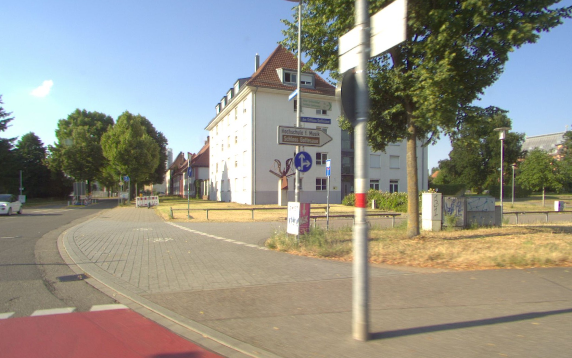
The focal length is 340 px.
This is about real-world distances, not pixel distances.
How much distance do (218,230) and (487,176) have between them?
67792 millimetres

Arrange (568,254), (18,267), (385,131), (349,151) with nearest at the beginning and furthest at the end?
(18,267) → (568,254) → (385,131) → (349,151)

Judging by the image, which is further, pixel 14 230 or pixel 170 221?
pixel 170 221

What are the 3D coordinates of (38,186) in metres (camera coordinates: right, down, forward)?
(-46.78, 1.31, 62.24)

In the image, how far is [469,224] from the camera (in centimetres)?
1313

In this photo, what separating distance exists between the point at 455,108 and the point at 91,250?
402 inches

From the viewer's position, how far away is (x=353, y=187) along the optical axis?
3981 cm

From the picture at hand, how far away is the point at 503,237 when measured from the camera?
1091 centimetres

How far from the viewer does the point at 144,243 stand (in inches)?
397

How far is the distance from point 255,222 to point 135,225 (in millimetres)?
5976

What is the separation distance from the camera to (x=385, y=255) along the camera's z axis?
780 cm

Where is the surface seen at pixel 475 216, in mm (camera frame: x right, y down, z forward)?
(7335, 1390, 13215)

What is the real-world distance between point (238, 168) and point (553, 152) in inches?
1263

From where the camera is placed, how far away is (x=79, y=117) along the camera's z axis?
220 ft

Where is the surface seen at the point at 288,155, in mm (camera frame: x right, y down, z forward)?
(185, -2328, 35793)

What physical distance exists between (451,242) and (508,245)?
1.37 m

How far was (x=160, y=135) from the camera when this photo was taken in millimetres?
70504

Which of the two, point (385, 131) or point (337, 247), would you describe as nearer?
point (337, 247)

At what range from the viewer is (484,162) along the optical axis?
2751 inches

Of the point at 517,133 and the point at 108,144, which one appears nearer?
the point at 108,144

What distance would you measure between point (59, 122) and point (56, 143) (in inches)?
626

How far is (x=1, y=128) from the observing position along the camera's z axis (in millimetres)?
43655

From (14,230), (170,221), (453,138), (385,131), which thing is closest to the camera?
(453,138)
